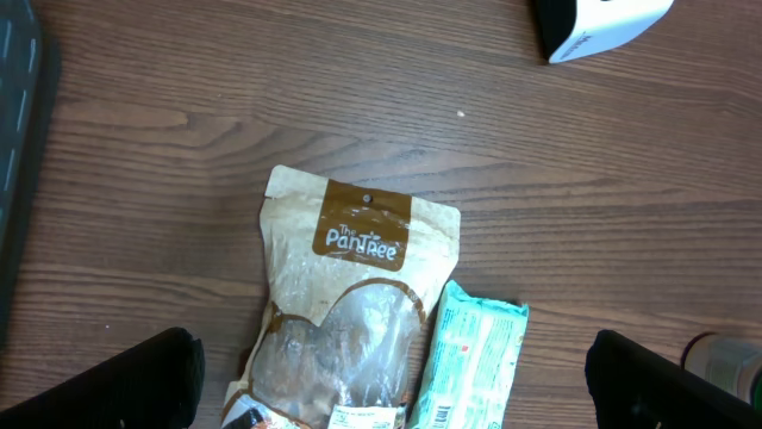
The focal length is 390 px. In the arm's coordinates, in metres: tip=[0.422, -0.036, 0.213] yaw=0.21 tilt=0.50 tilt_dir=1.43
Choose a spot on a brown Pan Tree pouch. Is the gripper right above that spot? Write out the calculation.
Brown Pan Tree pouch: pixel (356, 305)
Going straight down, the gripper lands at: (334, 265)
Error right in the image ≈ 0.016 m
Error up in the image ≈ -0.030 m
Image right, in the arm's axes = (cos(yaw), sin(yaw)) = (cos(0.21), sin(0.21)) = (0.978, 0.208)
Image up, in the arm's axes = (-sin(yaw), cos(yaw)) = (-0.208, 0.978)
Move = error right × image right + error up × image up = 0.016 × (0.978, 0.208) + (-0.030) × (-0.208, 0.978) = (0.022, -0.026) m
Goal = tip + move = (0.422, -0.036) + (0.022, -0.026) = (0.444, -0.062) m
Distance to move = √(0.022² + (-0.026)²) = 0.034 m
Lined up (within 0.02 m)? 0.034 ≥ 0.02, so no
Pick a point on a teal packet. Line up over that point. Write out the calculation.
Teal packet: pixel (474, 358)
Going straight down, the gripper lands at: (334, 265)
Error right in the image ≈ 0.113 m
Error up in the image ≈ -0.076 m
Image right, in the arm's axes = (cos(yaw), sin(yaw)) = (cos(0.21), sin(0.21)) = (0.978, 0.208)
Image up, in the arm's axes = (-sin(yaw), cos(yaw)) = (-0.208, 0.978)
Move = error right × image right + error up × image up = 0.113 × (0.978, 0.208) + (-0.076) × (-0.208, 0.978) = (0.126, -0.051) m
Goal = tip + move = (0.422, -0.036) + (0.126, -0.051) = (0.548, -0.087) m
Distance to move = √(0.126² + (-0.051)²) = 0.136 m
Lined up to begin with (within 0.02 m)? 0.136 ≥ 0.02, so no
